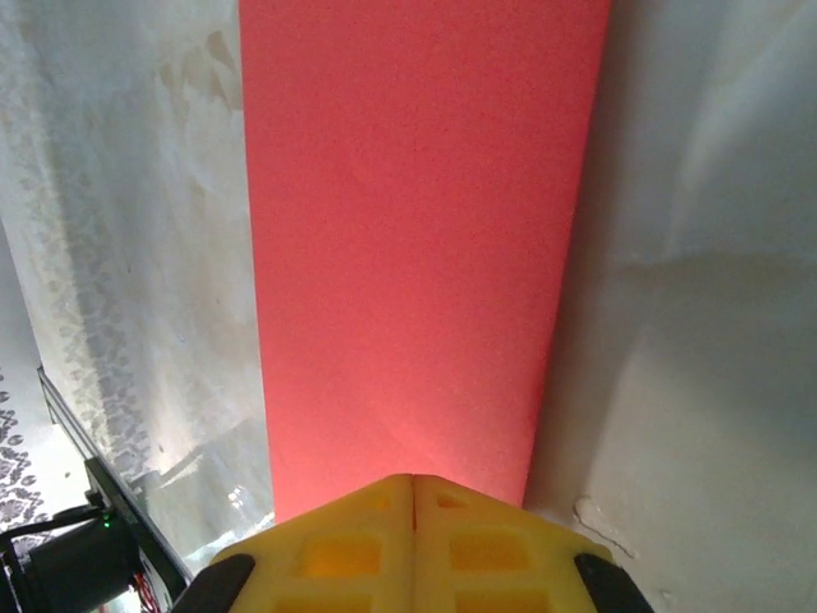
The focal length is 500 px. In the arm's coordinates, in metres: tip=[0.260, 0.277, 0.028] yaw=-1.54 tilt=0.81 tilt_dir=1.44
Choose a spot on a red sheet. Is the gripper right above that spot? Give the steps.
Red sheet: at (418, 127)
Going straight down, the gripper lands at: (467, 464)
Error right in the image: about -0.013 m
Error up in the image: about 0.065 m
Image right, in the arm's axes = (cos(yaw), sin(yaw)) = (cos(-1.54), sin(-1.54)) = (0.031, -1.000)
Image up, in the arm's axes = (-sin(yaw), cos(yaw)) = (1.000, 0.031)
Move = error right * image right + error up * image up = -0.013 * (0.031, -1.000) + 0.065 * (1.000, 0.031) = (0.065, 0.015) m
Target = tip + move = (0.260, 0.277) + (0.065, 0.015) = (0.325, 0.292) m
Length of the move = sqrt(0.065^2 + 0.015^2) = 0.067 m
Lined up (within 0.02 m)? 0.067 >= 0.02, so no
